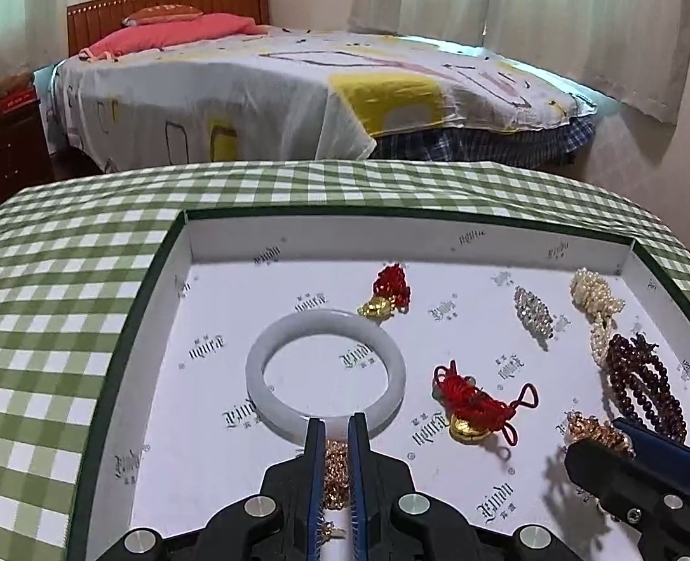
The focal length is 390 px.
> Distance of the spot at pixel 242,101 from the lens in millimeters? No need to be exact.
522 millimeters.
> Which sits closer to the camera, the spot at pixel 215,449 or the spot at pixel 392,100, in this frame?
The spot at pixel 215,449.
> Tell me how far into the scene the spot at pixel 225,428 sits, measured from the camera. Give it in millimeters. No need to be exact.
143 millimeters.
